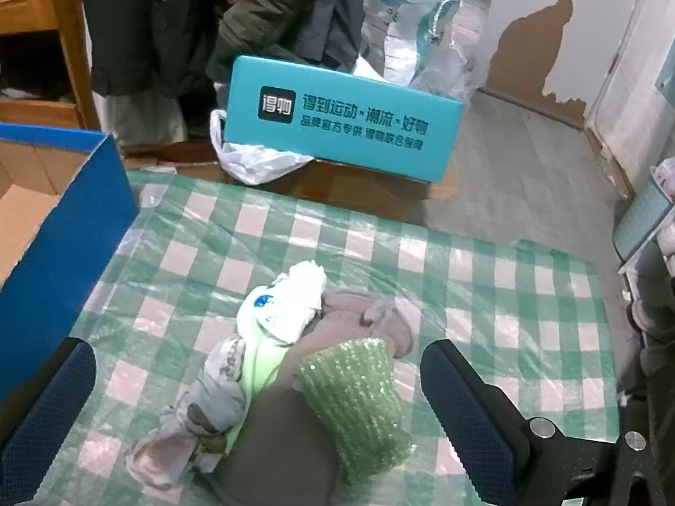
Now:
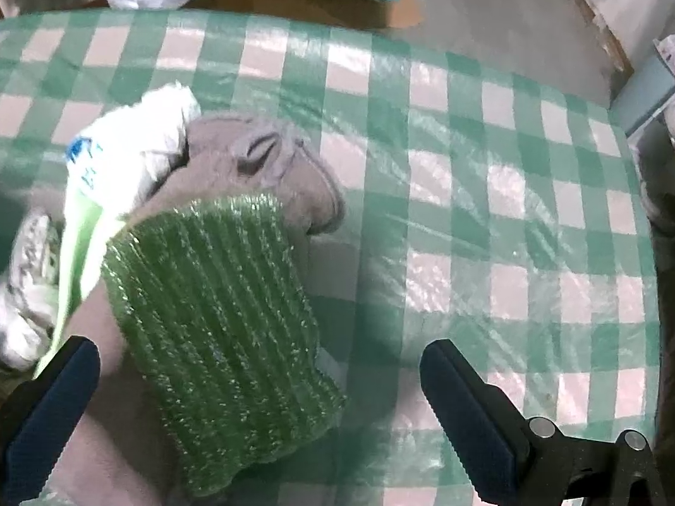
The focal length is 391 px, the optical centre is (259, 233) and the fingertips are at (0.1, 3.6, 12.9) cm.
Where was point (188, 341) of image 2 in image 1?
[348, 409]
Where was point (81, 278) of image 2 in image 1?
[255, 377]
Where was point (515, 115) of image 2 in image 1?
[516, 279]
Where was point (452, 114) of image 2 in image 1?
[474, 283]
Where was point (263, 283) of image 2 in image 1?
[380, 383]
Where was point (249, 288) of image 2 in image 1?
[374, 385]
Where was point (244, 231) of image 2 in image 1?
[372, 357]
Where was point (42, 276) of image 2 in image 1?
[233, 375]
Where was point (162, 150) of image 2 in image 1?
[314, 307]
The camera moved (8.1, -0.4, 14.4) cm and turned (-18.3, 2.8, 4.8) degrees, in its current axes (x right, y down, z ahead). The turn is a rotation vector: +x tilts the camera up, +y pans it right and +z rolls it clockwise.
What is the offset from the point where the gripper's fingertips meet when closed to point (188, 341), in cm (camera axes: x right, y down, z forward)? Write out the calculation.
Same point in image 1: (348, 409)
Lens distortion: too large to triangulate
Depth ≈ 13.2 cm
Right of the camera ≈ -2.5 cm
Down from the camera ≈ 3.8 cm
From the fingertips = (right, down, depth) − fingertips = (-2.5, 3.8, 13.2) − (0.1, 3.6, 12.9) = (-2.6, 0.2, 0.3) cm
Would closing now pinch that exact spot? maybe
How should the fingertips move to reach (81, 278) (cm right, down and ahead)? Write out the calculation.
Same point in image 1: (255, 377)
Lens distortion: too large to triangulate
Depth ≈ 19.3 cm
Right of the camera ≈ -9.5 cm
Down from the camera ≈ 2.4 cm
From the fingertips = (right, down, depth) − fingertips = (-9.5, 2.4, 19.3) − (0.1, 3.6, 12.9) = (-9.6, -1.2, 6.4) cm
Would closing now pinch that exact spot? no
